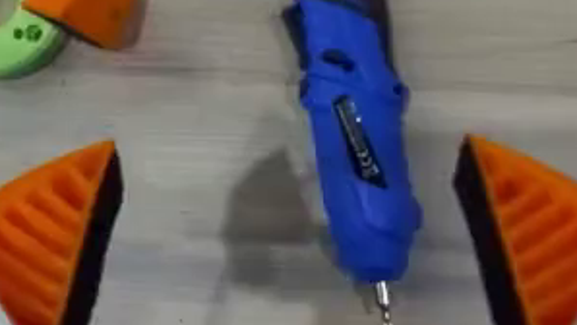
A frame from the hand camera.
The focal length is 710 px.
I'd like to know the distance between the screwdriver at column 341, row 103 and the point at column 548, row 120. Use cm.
12.2 centimetres.

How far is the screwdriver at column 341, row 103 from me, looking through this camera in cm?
35.5 centimetres.

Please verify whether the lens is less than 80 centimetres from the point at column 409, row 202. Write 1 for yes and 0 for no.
1

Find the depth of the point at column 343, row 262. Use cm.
36.3 centimetres.

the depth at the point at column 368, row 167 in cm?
35.2 centimetres.

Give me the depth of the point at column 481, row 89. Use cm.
39.3 centimetres.

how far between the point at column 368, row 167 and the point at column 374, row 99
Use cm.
3.5 centimetres.

